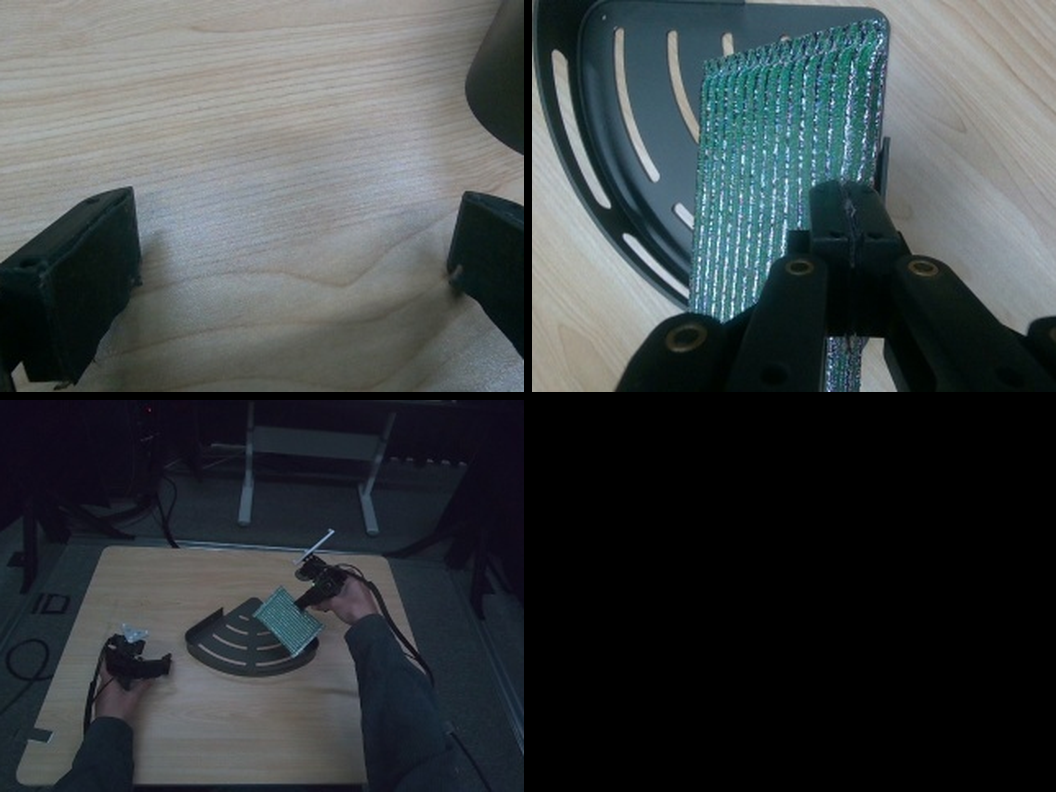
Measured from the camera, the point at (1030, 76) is 22.2 cm away.
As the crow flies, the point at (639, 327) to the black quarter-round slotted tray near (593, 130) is 13.9 cm.
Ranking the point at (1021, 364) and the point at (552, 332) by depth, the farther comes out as the point at (552, 332).
